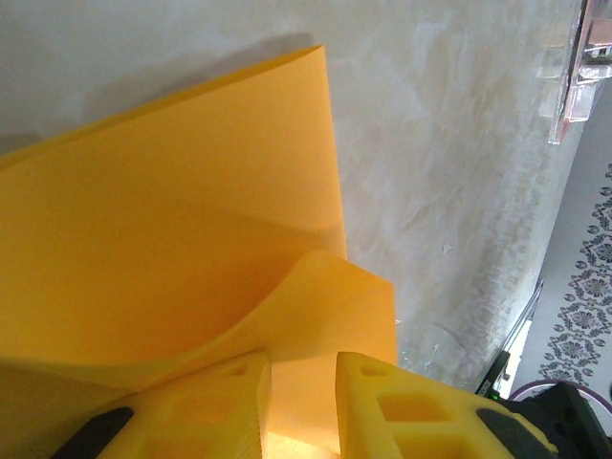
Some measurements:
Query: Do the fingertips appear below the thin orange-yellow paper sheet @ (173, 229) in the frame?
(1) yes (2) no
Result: (1)
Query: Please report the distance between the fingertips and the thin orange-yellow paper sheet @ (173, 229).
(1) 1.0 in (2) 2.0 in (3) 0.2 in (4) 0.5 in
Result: (2)
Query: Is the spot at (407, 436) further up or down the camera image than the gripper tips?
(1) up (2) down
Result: (2)
